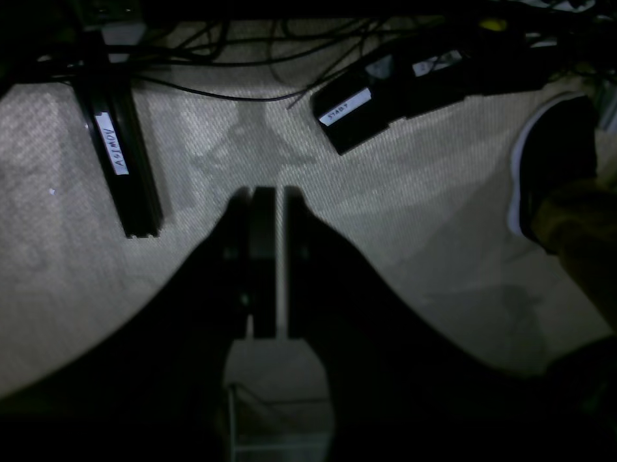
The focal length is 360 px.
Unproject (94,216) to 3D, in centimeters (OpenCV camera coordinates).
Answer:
(-39.7, -2.7, 64.7)

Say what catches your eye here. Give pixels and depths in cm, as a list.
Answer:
- similar black labelled bar (118, 153): 52.4 cm
- white label (345, 108): 55.6 cm
- shoe (557, 160): 59.7 cm

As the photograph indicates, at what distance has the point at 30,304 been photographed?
0.758 metres

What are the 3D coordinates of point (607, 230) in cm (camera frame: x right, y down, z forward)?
(43.1, 0.0, 52.6)

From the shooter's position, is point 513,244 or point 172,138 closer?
point 172,138

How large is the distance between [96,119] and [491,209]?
2.353 ft

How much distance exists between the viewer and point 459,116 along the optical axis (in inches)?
23.72

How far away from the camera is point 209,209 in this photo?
2.200 feet

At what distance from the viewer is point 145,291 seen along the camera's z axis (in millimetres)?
770

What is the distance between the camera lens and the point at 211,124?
575 millimetres

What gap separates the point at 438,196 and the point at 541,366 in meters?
0.849

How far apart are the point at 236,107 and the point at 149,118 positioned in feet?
0.453

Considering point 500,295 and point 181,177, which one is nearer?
point 181,177

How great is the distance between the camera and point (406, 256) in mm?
792

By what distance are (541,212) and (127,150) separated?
687mm

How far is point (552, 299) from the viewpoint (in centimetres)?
94.1

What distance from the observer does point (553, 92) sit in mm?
568
